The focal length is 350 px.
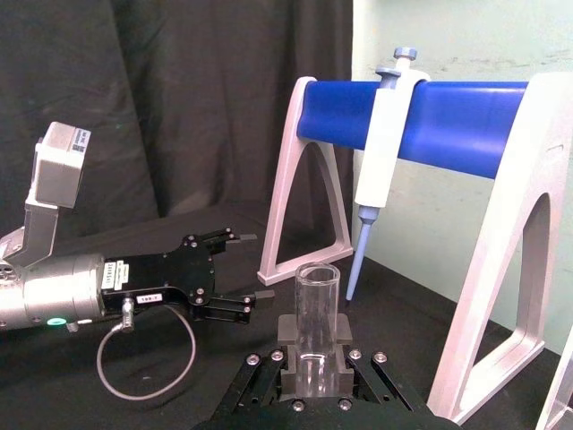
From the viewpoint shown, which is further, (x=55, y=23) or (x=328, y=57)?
(x=328, y=57)

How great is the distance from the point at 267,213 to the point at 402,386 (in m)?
0.636

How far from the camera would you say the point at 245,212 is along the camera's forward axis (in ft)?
2.504

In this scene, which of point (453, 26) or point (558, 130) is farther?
point (453, 26)

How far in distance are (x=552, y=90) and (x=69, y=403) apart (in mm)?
472

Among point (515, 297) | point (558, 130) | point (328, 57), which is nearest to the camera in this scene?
point (558, 130)

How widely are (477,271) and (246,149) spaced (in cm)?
62.3

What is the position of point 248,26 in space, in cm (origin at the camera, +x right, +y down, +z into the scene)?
(-7.6, -38.3, 70.8)

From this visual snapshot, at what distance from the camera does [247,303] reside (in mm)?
323

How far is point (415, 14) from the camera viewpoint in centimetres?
69.4

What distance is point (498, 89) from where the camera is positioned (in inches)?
10.02

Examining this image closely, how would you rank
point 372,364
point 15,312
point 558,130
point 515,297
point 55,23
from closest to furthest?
point 372,364 < point 558,130 < point 15,312 < point 55,23 < point 515,297

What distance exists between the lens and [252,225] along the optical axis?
703 mm

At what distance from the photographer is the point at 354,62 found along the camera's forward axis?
842mm

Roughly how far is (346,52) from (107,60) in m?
0.497

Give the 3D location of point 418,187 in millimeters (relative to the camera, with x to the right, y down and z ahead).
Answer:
(303, -64, 803)

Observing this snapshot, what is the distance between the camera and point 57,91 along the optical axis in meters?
0.579

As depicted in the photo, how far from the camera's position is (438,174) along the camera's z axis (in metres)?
0.753

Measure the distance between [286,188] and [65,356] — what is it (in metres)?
0.323

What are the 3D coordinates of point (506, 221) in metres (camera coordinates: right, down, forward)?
(0.151, 0.004, 0.240)

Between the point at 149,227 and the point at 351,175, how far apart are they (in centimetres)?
50.6

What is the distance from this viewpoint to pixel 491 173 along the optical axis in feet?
0.848

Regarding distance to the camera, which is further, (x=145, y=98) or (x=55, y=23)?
(x=145, y=98)
